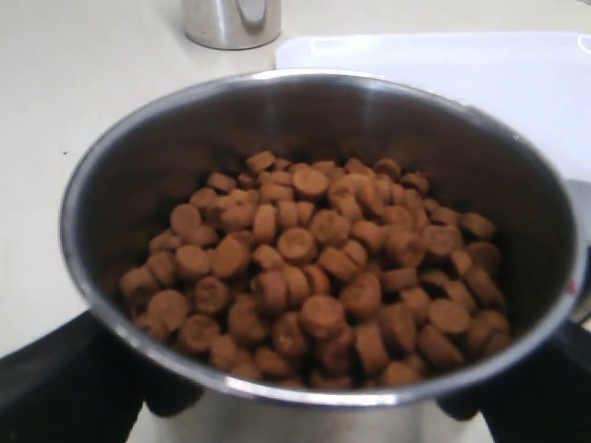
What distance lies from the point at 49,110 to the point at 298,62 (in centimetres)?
16.5

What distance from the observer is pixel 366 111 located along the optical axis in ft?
0.43

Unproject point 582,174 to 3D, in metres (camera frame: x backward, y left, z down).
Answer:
(-0.246, -0.154, -0.015)

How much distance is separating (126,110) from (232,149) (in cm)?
18.1

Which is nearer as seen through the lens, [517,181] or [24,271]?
[517,181]

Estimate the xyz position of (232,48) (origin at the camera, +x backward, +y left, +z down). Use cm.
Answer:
(-34.9, 4.8, -11.8)

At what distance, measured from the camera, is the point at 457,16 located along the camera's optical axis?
1.390 ft

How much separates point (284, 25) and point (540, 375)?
0.36 metres

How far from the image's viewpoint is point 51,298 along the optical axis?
0.593 ft

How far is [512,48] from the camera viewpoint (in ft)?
1.21

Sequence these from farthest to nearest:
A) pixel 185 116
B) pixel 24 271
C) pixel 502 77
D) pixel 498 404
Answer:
pixel 502 77 > pixel 24 271 > pixel 185 116 > pixel 498 404

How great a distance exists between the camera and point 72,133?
0.870 feet

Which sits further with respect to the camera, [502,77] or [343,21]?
[343,21]

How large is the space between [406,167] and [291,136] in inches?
1.39

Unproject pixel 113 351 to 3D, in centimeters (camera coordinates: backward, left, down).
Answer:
(-9.2, 3.6, 3.0)

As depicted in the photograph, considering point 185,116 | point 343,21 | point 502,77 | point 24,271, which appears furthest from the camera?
point 343,21

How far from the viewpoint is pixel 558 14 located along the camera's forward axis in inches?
17.27

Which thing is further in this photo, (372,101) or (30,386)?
(372,101)

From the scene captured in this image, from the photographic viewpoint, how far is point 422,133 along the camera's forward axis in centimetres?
12.8

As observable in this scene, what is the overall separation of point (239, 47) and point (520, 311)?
30.6cm

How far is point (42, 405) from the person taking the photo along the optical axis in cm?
6.8

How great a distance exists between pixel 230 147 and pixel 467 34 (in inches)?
12.37

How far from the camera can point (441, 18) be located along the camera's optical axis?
1.366 feet
